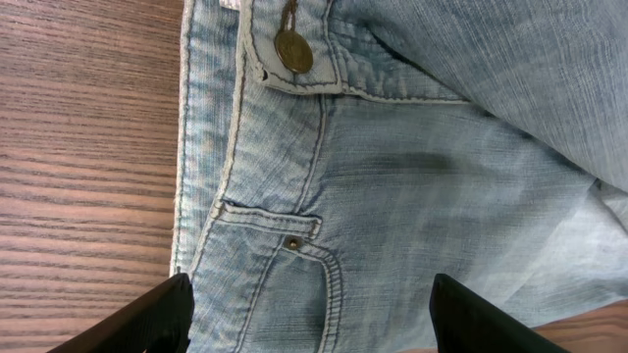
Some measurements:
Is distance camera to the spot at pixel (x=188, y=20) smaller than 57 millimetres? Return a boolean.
False

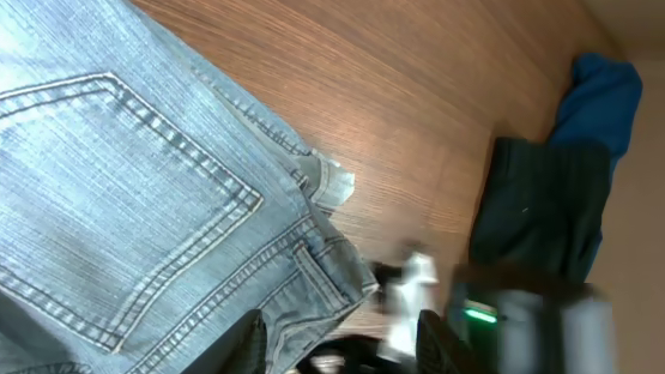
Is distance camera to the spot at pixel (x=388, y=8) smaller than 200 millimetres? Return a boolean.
False

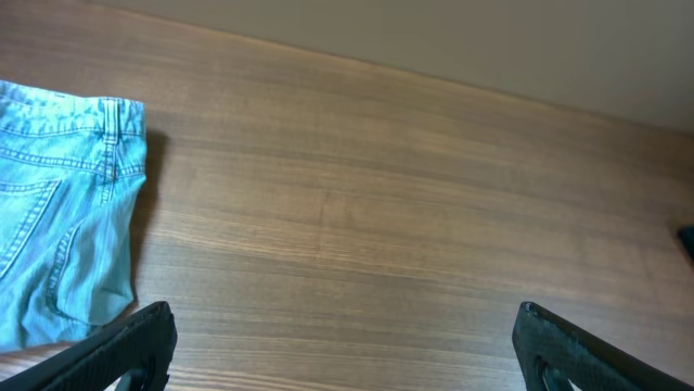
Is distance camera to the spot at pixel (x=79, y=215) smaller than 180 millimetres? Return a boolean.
False

